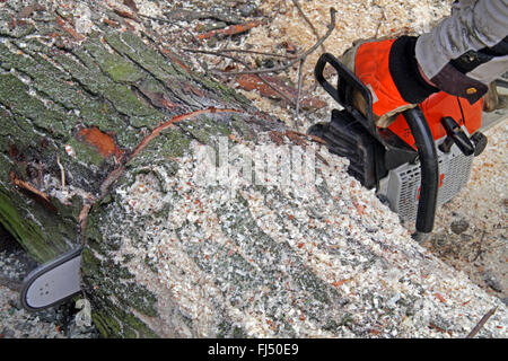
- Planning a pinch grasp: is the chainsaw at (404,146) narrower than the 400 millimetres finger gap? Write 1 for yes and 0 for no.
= 1
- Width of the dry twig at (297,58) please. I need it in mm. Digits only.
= 12
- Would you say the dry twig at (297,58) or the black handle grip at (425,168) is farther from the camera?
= dry twig
